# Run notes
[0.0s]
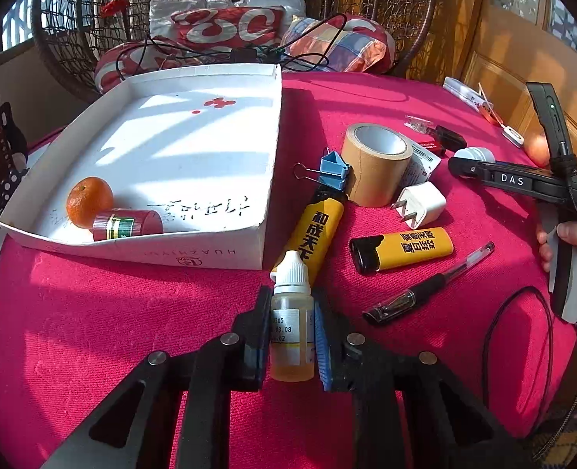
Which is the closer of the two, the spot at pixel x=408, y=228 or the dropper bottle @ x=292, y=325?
The dropper bottle @ x=292, y=325
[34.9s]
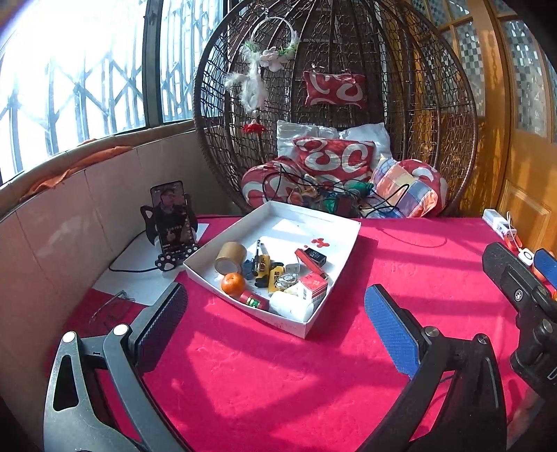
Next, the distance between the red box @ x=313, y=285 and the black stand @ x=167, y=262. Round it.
Approximately 28 cm
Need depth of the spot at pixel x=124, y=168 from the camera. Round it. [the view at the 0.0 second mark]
Approximately 18 cm
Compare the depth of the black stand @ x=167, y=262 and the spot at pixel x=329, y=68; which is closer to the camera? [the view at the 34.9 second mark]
The black stand @ x=167, y=262
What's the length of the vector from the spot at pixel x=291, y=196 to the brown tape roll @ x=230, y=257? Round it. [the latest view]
Approximately 32 cm
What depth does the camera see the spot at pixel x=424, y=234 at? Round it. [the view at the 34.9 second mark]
Approximately 46 cm
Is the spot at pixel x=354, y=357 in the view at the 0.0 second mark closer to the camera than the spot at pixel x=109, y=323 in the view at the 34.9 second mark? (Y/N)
Y
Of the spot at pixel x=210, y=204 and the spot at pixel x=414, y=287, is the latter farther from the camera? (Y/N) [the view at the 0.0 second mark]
N
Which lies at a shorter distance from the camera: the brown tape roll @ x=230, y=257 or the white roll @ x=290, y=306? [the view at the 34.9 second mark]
The white roll
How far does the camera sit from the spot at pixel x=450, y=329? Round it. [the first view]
Approximately 12 cm
